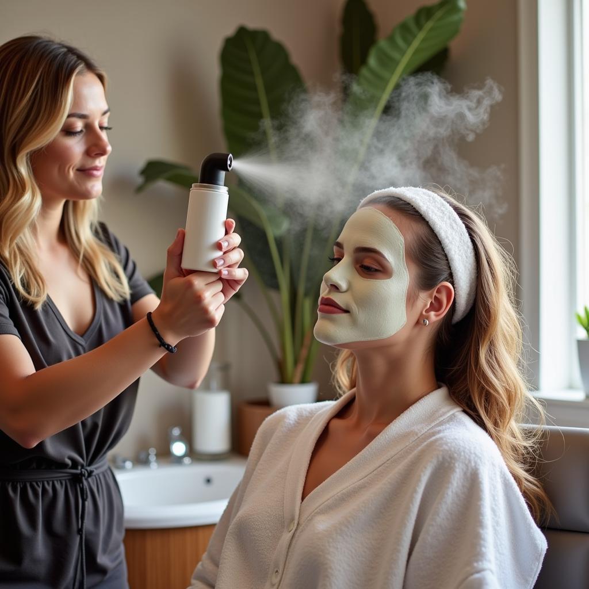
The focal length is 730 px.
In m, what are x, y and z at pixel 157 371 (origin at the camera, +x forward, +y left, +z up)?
(1.65, 0.31, -0.17)

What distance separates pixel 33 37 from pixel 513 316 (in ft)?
3.59

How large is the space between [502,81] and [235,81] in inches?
35.4

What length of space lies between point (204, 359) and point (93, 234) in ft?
1.32

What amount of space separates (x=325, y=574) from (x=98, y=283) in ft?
2.62

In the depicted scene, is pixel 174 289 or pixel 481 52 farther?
pixel 481 52

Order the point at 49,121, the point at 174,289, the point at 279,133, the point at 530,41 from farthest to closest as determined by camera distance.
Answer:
1. the point at 279,133
2. the point at 530,41
3. the point at 49,121
4. the point at 174,289

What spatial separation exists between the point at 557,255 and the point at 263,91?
44.3 inches

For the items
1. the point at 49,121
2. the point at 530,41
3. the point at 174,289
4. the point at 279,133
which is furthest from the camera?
the point at 279,133

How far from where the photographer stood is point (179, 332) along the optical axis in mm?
1178

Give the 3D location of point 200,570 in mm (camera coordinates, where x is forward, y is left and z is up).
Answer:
(1396, 179, -524)

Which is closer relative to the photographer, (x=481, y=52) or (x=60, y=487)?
(x=60, y=487)

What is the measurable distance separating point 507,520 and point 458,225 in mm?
500

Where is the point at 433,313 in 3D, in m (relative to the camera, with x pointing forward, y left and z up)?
(1.31, -0.25, -0.03)

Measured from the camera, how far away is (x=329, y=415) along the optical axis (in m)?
1.42

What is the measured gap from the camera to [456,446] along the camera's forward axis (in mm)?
1150

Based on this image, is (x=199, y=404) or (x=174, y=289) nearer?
(x=174, y=289)

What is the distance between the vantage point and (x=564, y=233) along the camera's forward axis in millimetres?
2260

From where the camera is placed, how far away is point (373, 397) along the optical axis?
1348 mm

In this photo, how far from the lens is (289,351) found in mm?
2607

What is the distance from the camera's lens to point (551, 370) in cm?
226

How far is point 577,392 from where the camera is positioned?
7.29ft

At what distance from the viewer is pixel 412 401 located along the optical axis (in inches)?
52.1
